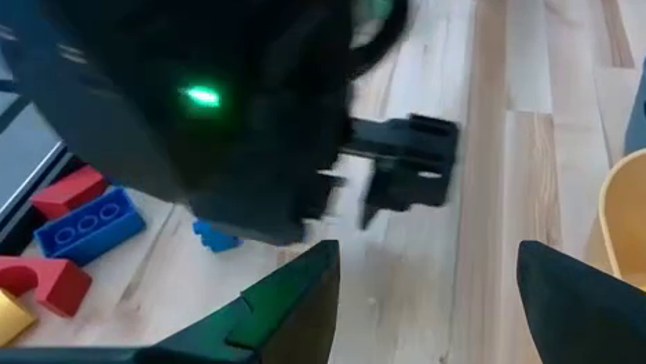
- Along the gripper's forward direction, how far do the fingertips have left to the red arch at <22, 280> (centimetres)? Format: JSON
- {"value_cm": 16.5}
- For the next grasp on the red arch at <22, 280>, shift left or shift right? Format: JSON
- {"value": "left"}
